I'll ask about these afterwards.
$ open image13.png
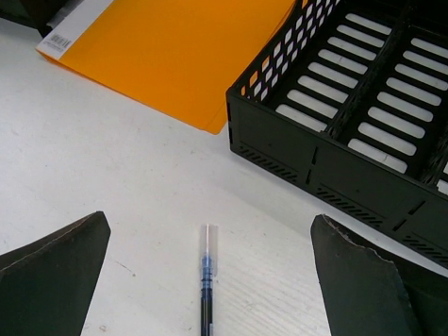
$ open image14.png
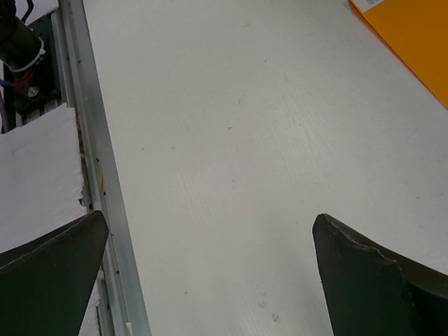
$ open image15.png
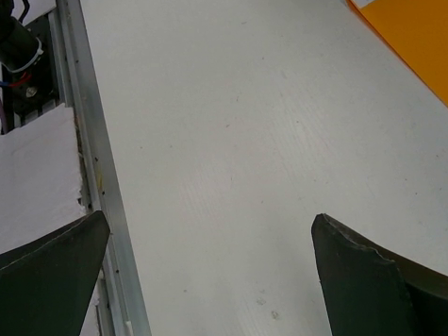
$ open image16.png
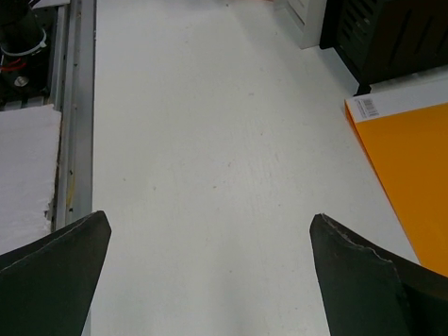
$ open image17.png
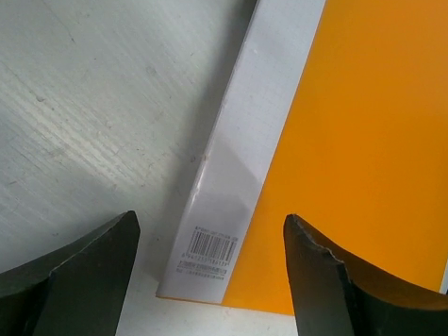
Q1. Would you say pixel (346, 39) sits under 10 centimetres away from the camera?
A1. Nope

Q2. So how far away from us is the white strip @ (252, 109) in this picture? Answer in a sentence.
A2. The distance between the lens and the white strip @ (252, 109) is 16.3 centimetres.

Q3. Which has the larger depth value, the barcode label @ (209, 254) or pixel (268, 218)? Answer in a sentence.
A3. Of the barcode label @ (209, 254) and pixel (268, 218), the camera is farther from pixel (268, 218).

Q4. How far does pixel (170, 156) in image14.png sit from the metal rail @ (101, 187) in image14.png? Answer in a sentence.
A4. The distance of the metal rail @ (101, 187) in image14.png from pixel (170, 156) in image14.png is about 9.0 centimetres.

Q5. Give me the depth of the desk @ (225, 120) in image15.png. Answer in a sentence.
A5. The desk @ (225, 120) in image15.png is at a depth of 38.9 centimetres.

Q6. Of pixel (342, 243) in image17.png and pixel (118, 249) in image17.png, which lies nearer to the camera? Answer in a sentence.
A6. Between pixel (118, 249) in image17.png and pixel (342, 243) in image17.png, the nearer to the camera turns out to be pixel (118, 249) in image17.png.

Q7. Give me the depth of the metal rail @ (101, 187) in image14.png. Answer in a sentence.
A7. The distance between the camera and the metal rail @ (101, 187) in image14.png comes out to 41.5 centimetres.

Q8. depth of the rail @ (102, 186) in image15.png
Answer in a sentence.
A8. The rail @ (102, 186) in image15.png sits 41.3 centimetres from the camera.

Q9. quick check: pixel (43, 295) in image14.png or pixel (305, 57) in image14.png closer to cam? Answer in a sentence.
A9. Between pixel (43, 295) in image14.png and pixel (305, 57) in image14.png, the one that comes first in depth is pixel (43, 295) in image14.png.

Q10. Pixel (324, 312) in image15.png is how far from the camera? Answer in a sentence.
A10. Relative to the camera, pixel (324, 312) in image15.png sits at a depth of 27.1 centimetres.

